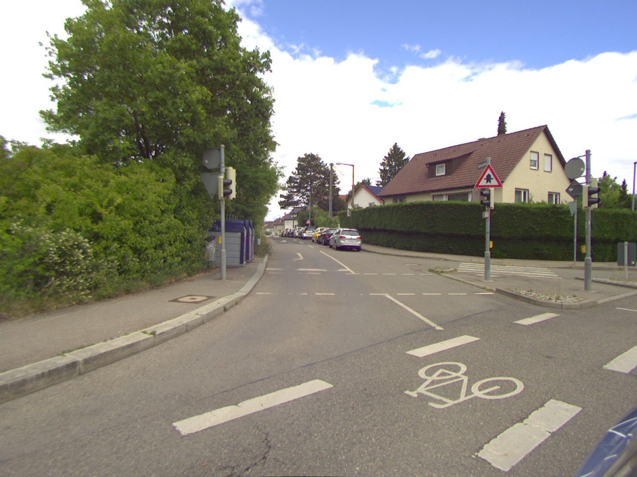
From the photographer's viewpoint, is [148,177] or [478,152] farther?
[478,152]

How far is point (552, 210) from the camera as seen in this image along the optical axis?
21.5 meters

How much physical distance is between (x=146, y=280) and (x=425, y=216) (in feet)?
61.0

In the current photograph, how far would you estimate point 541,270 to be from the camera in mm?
16502

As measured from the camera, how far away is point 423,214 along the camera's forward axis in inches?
956

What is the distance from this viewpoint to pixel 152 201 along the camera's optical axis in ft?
29.6

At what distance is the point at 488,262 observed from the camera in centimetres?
2003

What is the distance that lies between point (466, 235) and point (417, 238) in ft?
9.49

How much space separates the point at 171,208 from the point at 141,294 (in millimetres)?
3494

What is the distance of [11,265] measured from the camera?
240 inches

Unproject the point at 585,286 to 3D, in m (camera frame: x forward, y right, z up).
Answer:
(11.39, 7.48, -1.30)

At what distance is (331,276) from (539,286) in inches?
232

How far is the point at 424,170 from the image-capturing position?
37339mm

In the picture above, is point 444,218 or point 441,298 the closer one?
point 441,298

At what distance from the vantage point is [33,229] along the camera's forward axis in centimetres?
632

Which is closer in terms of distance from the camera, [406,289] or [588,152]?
[406,289]

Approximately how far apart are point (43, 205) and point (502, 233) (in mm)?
21259

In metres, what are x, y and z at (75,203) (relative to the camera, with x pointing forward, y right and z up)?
(7.20, -4.54, 0.63)

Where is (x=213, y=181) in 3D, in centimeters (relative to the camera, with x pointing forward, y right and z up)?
(1146, -306, 162)

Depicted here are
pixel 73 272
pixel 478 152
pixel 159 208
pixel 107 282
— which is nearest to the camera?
pixel 73 272

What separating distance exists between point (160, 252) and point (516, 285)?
31.4 feet

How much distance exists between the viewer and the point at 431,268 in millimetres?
15591

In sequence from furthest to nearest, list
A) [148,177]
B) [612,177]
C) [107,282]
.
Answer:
1. [612,177]
2. [148,177]
3. [107,282]
